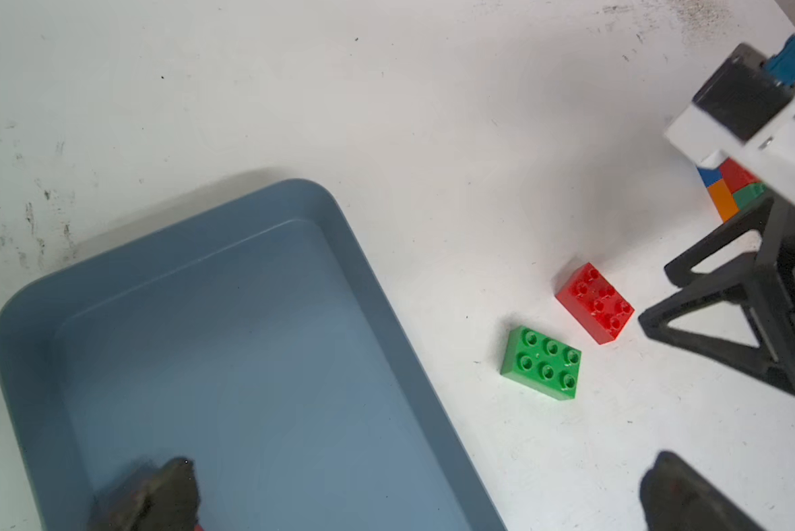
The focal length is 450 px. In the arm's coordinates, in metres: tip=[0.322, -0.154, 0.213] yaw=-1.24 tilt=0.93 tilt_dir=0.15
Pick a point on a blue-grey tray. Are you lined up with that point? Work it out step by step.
Blue-grey tray: at (219, 345)
Where the gripper would land, going straight down: (347, 458)
Offset right in the picture ≈ -0.083 m
Offset up in the picture ≈ 0.059 m
Picture right, in the arm's axes = (cos(yaw), sin(yaw)) = (cos(-1.24), sin(-1.24)) = (0.325, -0.946)
Picture up, in the arm's axes = (-sin(yaw), cos(yaw)) = (0.946, 0.325)
Move = offset right × picture right + offset up × picture up = -0.083 × (0.325, -0.946) + 0.059 × (0.946, 0.325) = (0.029, 0.098) m
Target = tip + move = (0.322, -0.154) + (0.029, 0.098) = (0.351, -0.056) m
Distance to move = √(0.029² + 0.098²) = 0.102 m
Lined up (within 0.02 m)? 0.102 ≥ 0.02, so no
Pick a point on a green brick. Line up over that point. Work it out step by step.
Green brick: at (542, 362)
Where the gripper would land, going straight down: (347, 458)
Offset right in the picture ≈ 0.127 m
Offset up in the picture ≈ 0.054 m
Picture right, in the arm's axes = (cos(yaw), sin(yaw)) = (cos(-1.24), sin(-1.24)) = (0.325, -0.946)
Picture up, in the arm's axes = (-sin(yaw), cos(yaw)) = (0.946, 0.325)
Move = offset right × picture right + offset up × picture up = 0.127 × (0.325, -0.946) + 0.054 × (0.946, 0.325) = (0.092, -0.103) m
Target = tip + move = (0.322, -0.154) + (0.092, -0.103) = (0.414, -0.257) m
Distance to move = √(0.092² + (-0.103)²) = 0.138 m
Already lined up (within 0.02 m)? 0.138 ≥ 0.02, so no
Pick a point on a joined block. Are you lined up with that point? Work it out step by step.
Joined block: at (591, 300)
Where the gripper would land, going straight down: (347, 458)
Offset right in the picture ≈ 0.172 m
Offset up in the picture ≈ 0.096 m
Picture right, in the arm's axes = (cos(yaw), sin(yaw)) = (cos(-1.24), sin(-1.24)) = (0.325, -0.946)
Picture up, in the arm's axes = (-sin(yaw), cos(yaw)) = (0.946, 0.325)
Move = offset right × picture right + offset up × picture up = 0.172 × (0.325, -0.946) + 0.096 × (0.946, 0.325) = (0.147, -0.132) m
Target = tip + move = (0.322, -0.154) + (0.147, -0.132) = (0.469, -0.286) m
Distance to move = √(0.147² + (-0.132)²) = 0.198 m
Lined up (within 0.02 m)? 0.198 ≥ 0.02, so no
